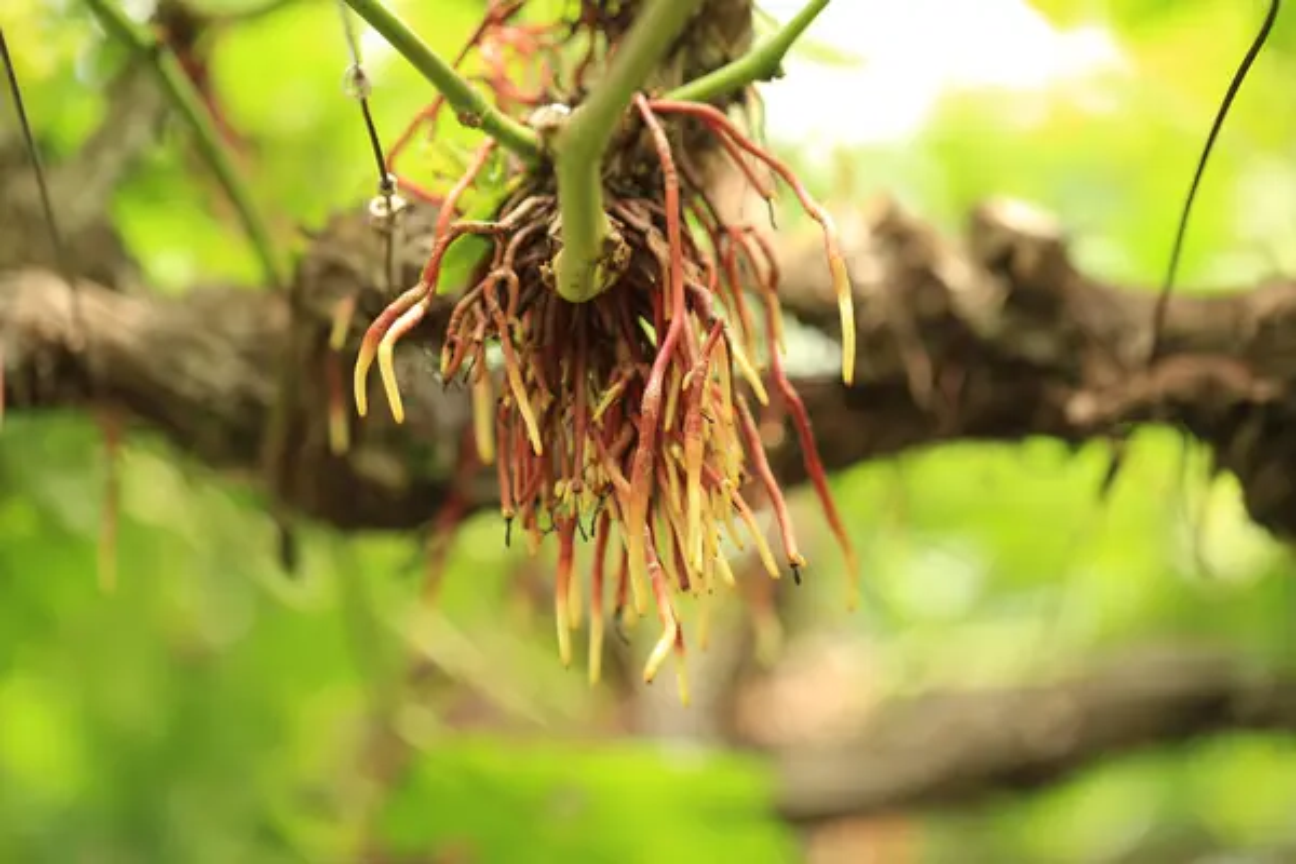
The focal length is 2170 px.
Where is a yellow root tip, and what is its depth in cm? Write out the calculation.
Location: (389, 379)
Endpoints: (383, 340), (398, 422)
Size in the image = √((398 − 383)² + (422 − 340)²) = 83 px
True size ≈ 1.7 cm
Depth = focal length × true size / size in the image = 2170 × 1.7 / 83 = 44.4 cm
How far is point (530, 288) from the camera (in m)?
0.480
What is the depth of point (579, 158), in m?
0.411
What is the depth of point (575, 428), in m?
0.482
